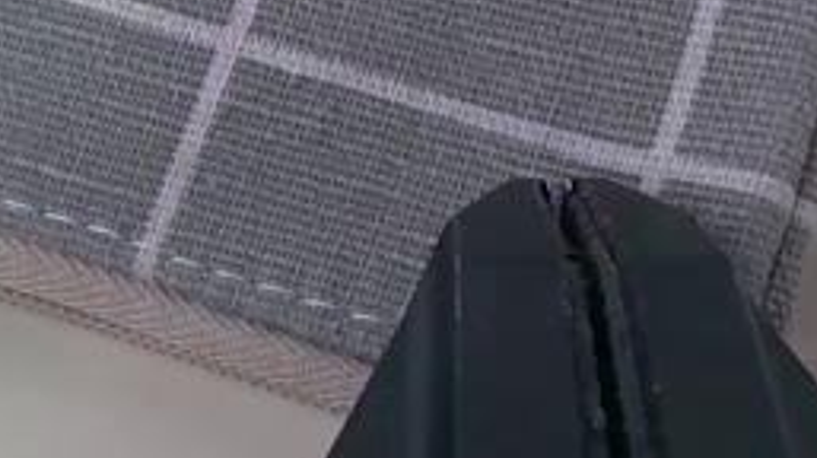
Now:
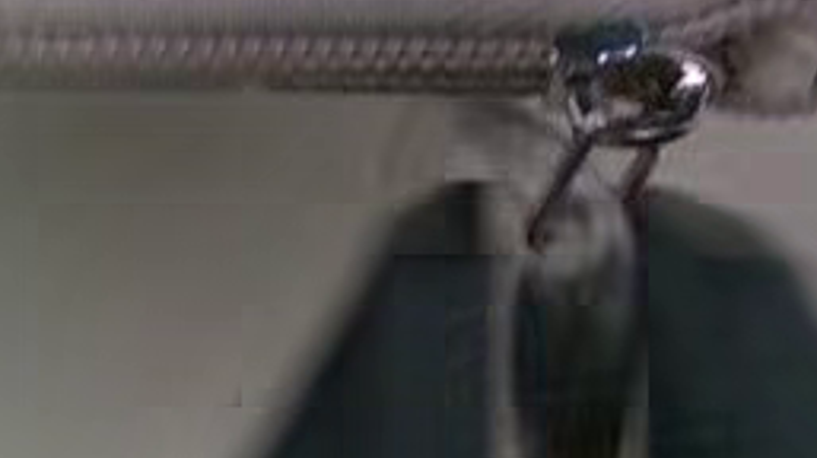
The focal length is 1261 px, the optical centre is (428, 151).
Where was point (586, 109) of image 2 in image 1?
moved
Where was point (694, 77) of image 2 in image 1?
moved
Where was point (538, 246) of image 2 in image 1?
moved
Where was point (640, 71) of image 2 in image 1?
moved
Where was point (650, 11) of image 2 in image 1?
moved
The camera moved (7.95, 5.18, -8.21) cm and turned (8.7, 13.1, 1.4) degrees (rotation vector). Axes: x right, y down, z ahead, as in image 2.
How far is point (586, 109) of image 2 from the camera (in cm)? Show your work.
Match in image 1: it moved, so can't triangulate
Depth ≈ 8.5 cm
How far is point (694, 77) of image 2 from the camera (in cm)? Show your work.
Match in image 1: it moved, so can't triangulate
Depth ≈ 8.8 cm
